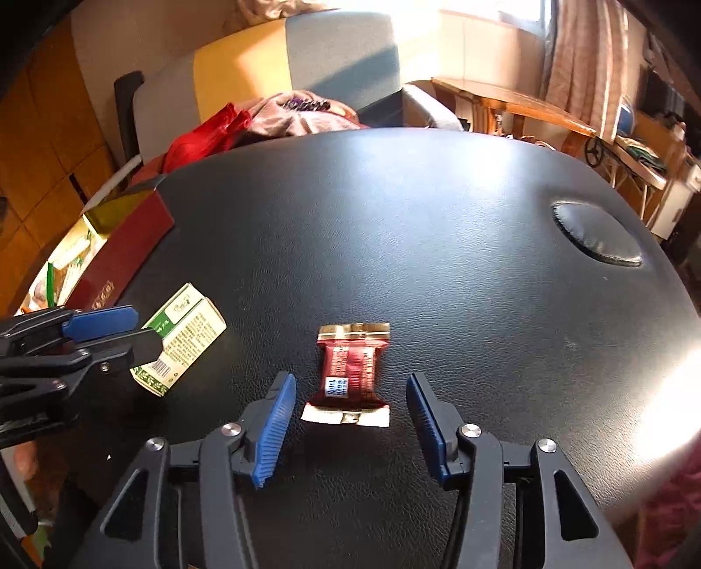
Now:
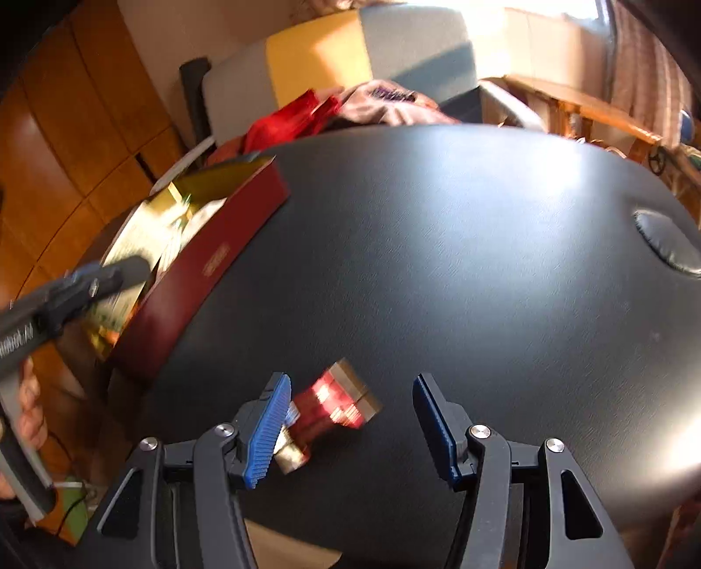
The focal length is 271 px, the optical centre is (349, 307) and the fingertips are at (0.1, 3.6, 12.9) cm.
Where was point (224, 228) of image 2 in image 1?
[106, 266]
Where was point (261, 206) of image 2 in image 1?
[142, 240]
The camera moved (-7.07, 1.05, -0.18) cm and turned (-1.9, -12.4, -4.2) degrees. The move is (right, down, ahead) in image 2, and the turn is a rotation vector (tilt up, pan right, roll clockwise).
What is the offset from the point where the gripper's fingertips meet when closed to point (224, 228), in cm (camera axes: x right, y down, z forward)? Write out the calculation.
Match in image 1: (106, 266)
Lens distortion: too large to triangulate
Depth ≈ 23.1 cm
Right of the camera ≈ -12.0 cm
Down from the camera ≈ -7.5 cm
From the fingertips = (right, down, depth) − fingertips = (-12.0, -7.5, 23.1) − (0.1, 3.6, 12.9) = (-12.1, -11.1, 10.2) cm
Is that point where the fingertips would close? no
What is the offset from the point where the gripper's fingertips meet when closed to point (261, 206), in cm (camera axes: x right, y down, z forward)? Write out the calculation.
Match in image 1: (142, 240)
Lens distortion: too large to triangulate
Depth ≈ 26.9 cm
Right of the camera ≈ -9.6 cm
Down from the camera ≈ -10.9 cm
From the fingertips = (right, down, depth) − fingertips = (-9.6, -10.9, 26.9) − (0.1, 3.6, 12.9) = (-9.7, -14.5, 14.0) cm
Is that point where the fingertips would close? no
